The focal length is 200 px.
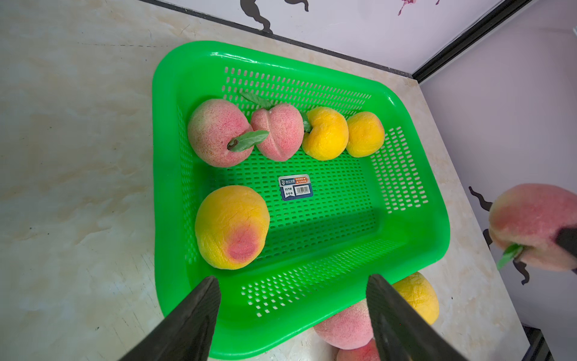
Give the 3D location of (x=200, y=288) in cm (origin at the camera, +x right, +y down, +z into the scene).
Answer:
(-3.7, 4.4, 8.3)

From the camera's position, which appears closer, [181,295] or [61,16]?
[181,295]

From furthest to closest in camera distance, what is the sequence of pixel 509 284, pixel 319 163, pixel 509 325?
pixel 509 284 > pixel 509 325 > pixel 319 163

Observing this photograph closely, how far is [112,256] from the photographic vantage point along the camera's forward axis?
0.633ft

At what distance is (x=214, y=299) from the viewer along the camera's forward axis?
0.093 meters

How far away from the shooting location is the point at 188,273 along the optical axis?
0.144m

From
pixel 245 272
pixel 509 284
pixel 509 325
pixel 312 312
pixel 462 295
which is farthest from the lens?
pixel 509 284

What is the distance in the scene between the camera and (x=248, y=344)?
0.141 meters

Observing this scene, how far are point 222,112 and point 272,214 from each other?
0.138m

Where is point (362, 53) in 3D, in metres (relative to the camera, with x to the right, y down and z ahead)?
(0.198, -0.310, 0.555)

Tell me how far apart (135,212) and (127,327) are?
98 mm

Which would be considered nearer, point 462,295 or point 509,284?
point 462,295

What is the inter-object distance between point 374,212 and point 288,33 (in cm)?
39.7

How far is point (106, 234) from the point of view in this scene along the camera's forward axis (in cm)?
19.6

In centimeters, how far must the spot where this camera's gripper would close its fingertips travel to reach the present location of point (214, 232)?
10.2

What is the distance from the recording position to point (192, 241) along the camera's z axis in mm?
176

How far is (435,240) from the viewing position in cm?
28.6

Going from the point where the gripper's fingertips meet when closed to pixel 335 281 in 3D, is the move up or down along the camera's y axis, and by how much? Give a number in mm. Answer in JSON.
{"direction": "down", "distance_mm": 55}

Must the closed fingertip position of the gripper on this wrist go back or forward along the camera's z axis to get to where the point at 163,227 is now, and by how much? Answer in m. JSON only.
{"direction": "forward", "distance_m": 0.046}

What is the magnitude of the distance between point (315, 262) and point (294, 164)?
0.137m

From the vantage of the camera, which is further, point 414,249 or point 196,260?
point 414,249

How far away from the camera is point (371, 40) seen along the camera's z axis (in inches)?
20.71

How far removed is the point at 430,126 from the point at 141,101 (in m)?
0.688

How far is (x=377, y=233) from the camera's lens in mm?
351

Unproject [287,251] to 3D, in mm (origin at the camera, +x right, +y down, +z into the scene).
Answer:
(-4, 96, 269)

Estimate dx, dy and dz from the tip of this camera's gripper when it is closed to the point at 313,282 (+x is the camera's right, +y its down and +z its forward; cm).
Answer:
(2.4, 5.6, 11.7)

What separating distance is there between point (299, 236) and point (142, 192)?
7.73 inches
